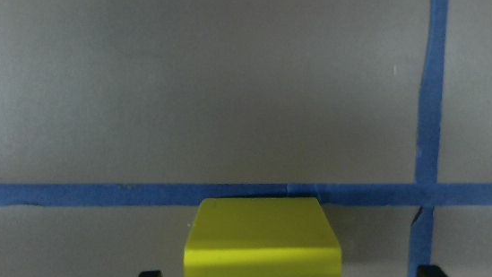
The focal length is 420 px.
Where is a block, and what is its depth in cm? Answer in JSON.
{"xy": [263, 257], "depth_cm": 13.1}
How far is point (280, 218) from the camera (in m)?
0.156
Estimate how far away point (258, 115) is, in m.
0.175
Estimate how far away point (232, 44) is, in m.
0.171
